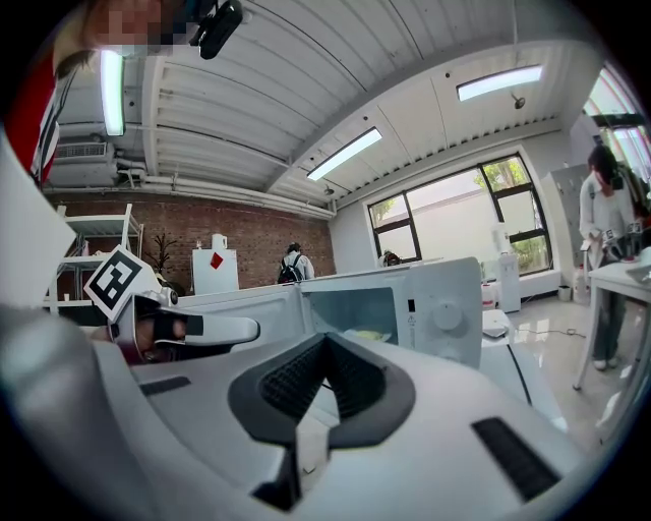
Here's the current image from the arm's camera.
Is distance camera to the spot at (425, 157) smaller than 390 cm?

yes

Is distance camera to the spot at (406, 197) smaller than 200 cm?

no

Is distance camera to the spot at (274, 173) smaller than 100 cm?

no

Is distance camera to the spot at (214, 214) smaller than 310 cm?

yes

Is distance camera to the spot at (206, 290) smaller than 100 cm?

no

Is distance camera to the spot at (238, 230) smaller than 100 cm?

no

